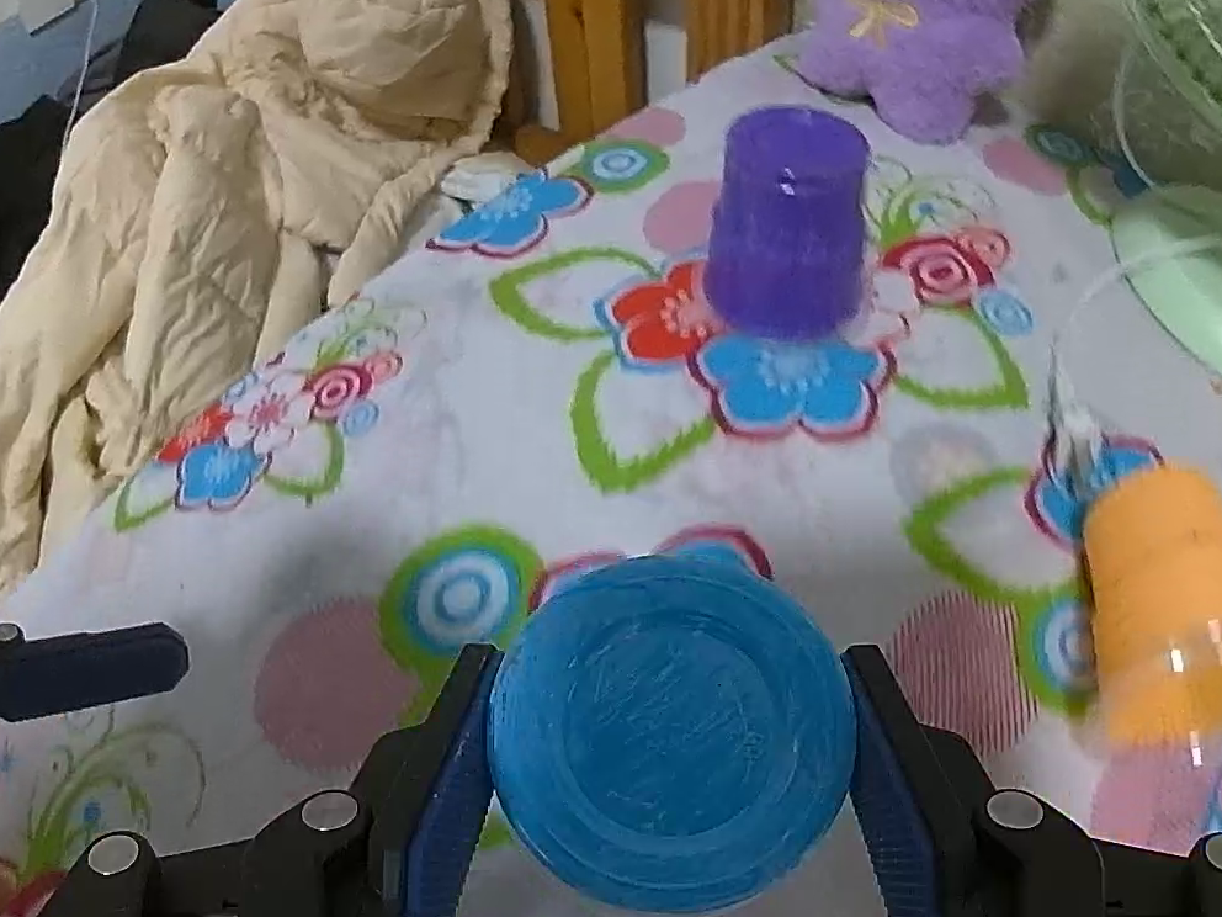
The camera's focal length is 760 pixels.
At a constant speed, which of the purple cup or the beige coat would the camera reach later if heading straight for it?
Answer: The beige coat
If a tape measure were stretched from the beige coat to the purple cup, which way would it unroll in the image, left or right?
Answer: Right
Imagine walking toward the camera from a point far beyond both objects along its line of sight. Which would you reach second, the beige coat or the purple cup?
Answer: The purple cup
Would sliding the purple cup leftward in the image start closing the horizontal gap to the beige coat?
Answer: Yes
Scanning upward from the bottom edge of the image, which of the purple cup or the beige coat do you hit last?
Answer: The beige coat
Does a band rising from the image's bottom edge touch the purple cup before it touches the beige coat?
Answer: Yes
